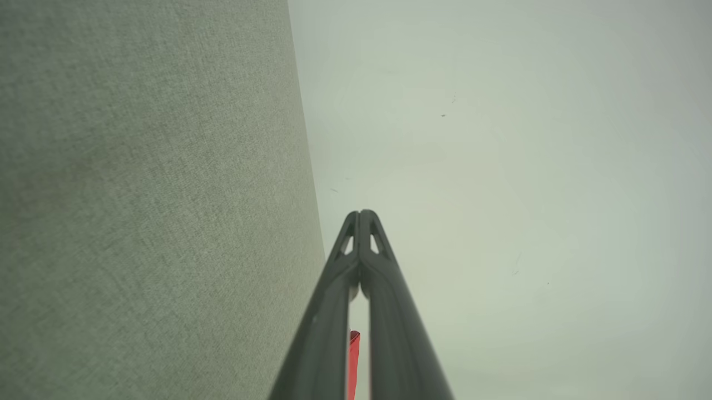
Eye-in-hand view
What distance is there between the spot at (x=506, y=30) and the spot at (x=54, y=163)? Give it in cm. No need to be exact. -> 51 cm
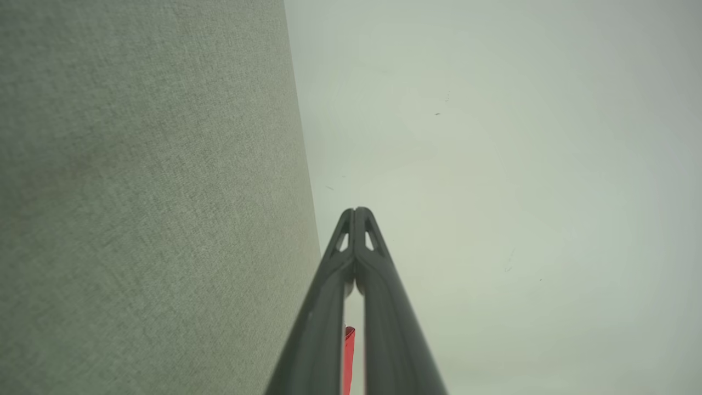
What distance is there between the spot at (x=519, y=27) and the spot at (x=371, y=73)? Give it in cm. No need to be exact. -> 22 cm
